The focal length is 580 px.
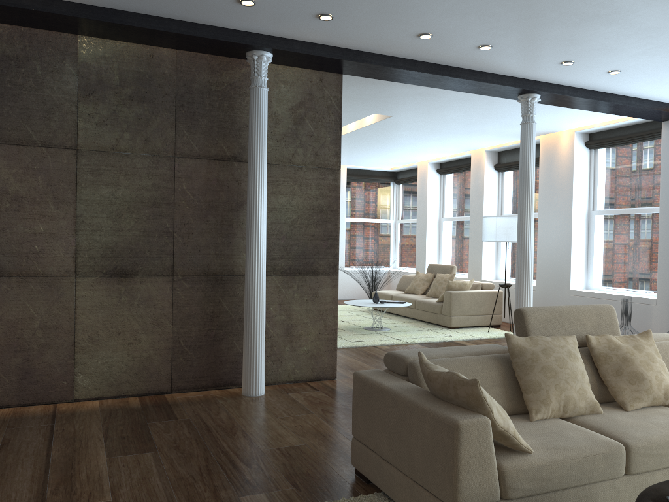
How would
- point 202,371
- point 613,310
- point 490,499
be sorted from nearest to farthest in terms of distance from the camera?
point 490,499 → point 613,310 → point 202,371

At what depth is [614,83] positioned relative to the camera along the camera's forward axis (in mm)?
5939

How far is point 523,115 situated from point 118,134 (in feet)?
13.2

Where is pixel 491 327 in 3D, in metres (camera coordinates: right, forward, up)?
(2.49, 9.19, -1.21)

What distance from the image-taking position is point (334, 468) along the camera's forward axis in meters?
3.37

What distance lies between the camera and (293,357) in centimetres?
536

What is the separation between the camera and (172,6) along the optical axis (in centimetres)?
419

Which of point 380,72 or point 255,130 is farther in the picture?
point 380,72

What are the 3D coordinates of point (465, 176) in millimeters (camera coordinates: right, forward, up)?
(2602, 11509, 1473)

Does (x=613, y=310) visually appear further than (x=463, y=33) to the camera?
No

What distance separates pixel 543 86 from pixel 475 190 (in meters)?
4.72

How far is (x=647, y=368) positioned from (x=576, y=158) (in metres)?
5.78

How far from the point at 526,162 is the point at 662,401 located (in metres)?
3.23

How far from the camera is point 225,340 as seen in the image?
509 cm

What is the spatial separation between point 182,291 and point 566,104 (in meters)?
4.62

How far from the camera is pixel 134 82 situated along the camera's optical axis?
15.5 ft

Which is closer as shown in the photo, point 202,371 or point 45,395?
point 45,395

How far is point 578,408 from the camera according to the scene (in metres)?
3.16

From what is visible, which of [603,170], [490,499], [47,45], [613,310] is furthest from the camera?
[603,170]

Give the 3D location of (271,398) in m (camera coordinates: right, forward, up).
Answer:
(-0.53, 4.84, -1.23)

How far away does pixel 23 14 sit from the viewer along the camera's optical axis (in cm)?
413

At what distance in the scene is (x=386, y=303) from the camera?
8.63 m

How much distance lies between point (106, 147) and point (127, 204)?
0.48 meters
